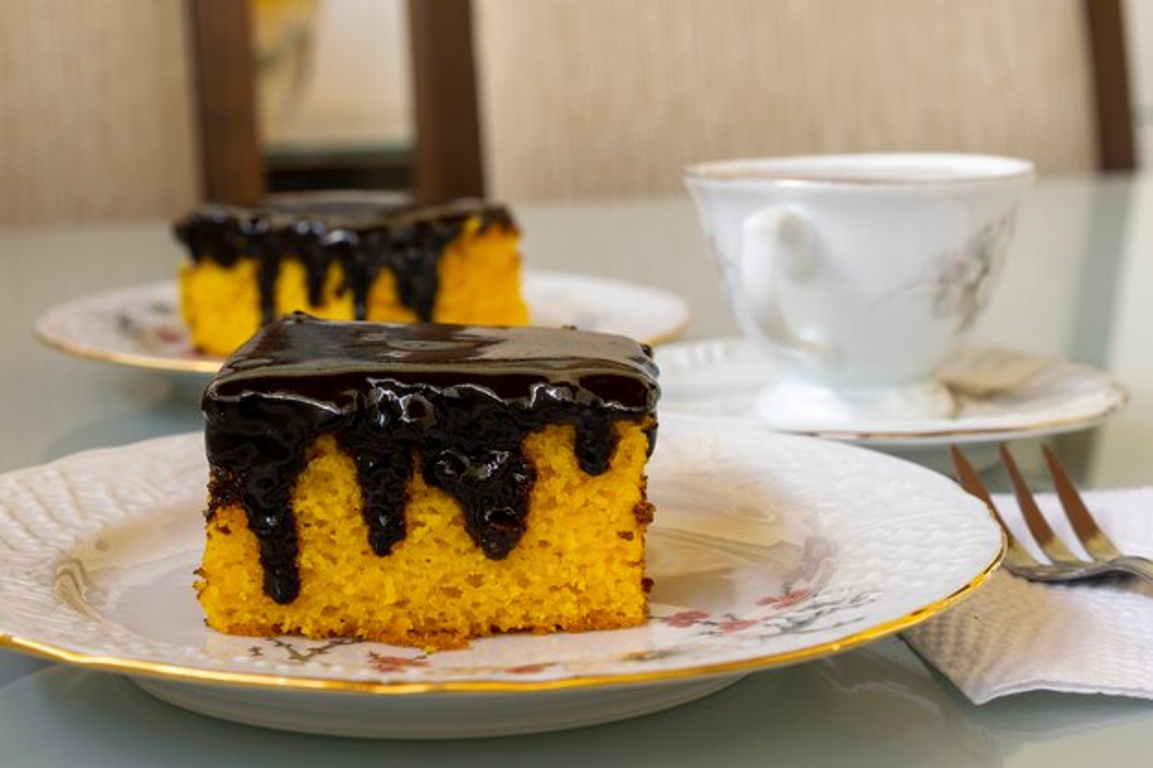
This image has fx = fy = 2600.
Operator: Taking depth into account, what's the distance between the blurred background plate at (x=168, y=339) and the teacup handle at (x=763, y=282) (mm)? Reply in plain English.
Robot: Measured in 3D, the distance from the blurred background plate at (x=168, y=339) to the teacup handle at (x=763, y=282) is 218 mm.
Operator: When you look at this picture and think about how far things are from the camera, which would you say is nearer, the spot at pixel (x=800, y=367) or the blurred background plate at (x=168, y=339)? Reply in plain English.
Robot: Of the spot at pixel (x=800, y=367) and the blurred background plate at (x=168, y=339), the one in front from the camera's view is the spot at pixel (x=800, y=367).
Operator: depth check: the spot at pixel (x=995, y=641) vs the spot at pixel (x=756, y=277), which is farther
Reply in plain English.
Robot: Of the spot at pixel (x=995, y=641) and the spot at pixel (x=756, y=277), the camera is farther from the spot at pixel (x=756, y=277).
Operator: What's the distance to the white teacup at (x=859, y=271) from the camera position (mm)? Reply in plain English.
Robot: Measured from the camera, the white teacup at (x=859, y=271) is 662 mm away.
